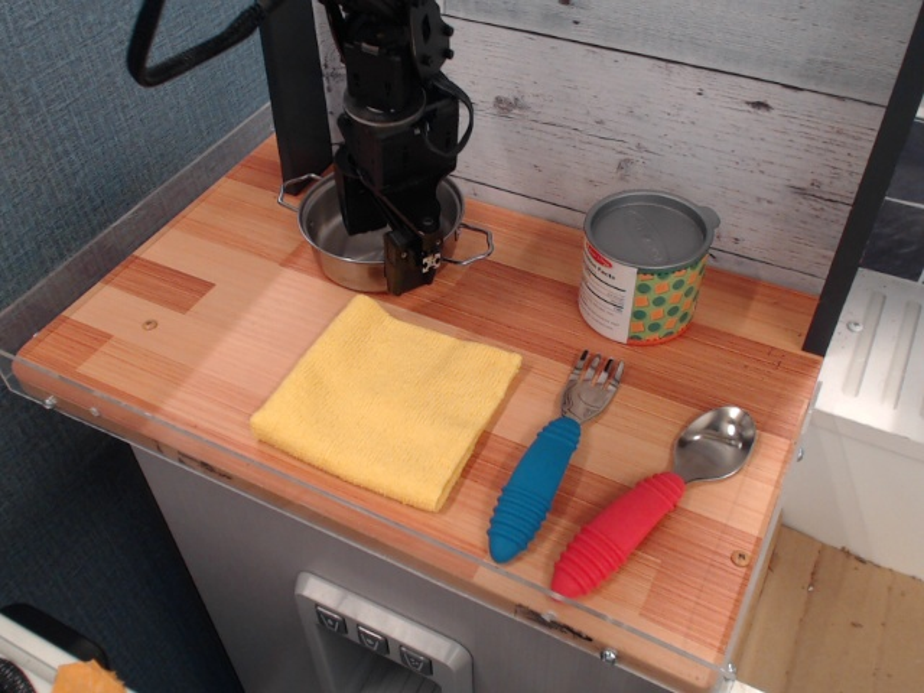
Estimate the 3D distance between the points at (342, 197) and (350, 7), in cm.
14.5
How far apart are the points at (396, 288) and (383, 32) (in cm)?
13.6
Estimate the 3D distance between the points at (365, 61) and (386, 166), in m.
0.06
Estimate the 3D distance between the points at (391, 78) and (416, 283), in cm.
12.5
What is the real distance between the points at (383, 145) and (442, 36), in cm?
5.7
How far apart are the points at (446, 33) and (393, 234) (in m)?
0.10
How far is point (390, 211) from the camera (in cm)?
46.4
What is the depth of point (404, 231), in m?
0.45
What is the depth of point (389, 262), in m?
0.46
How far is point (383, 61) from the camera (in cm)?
39.3
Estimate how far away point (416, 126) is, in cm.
42.7
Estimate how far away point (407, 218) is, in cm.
43.6
